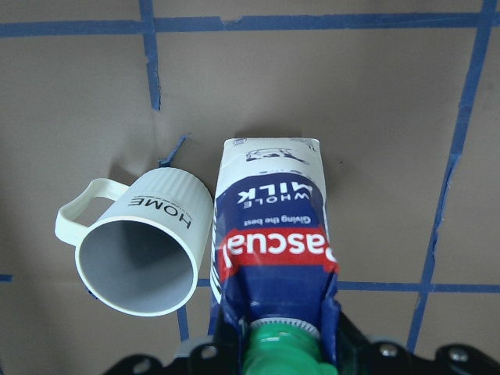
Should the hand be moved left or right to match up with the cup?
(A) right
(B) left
(B) left

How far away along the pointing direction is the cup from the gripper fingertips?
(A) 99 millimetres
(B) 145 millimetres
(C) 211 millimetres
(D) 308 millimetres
(B) 145 millimetres

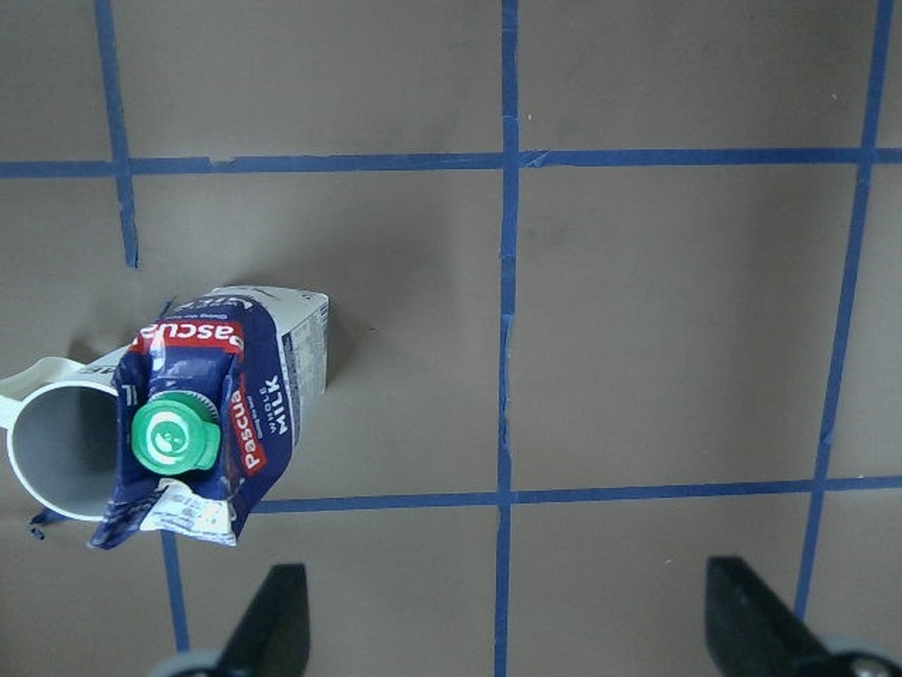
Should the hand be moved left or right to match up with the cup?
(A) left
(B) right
(A) left

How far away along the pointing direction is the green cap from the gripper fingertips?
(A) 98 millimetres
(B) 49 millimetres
(A) 98 millimetres

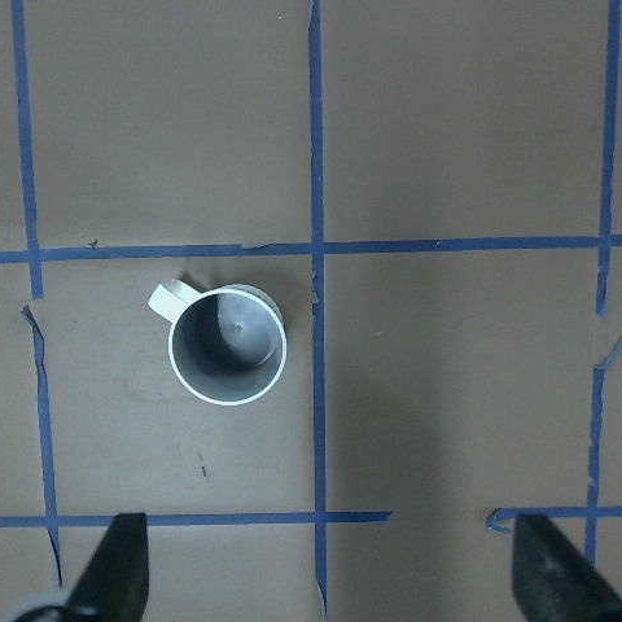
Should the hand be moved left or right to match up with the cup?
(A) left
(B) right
(A) left

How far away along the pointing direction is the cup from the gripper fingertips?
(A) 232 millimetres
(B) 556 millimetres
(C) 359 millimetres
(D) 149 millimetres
(C) 359 millimetres

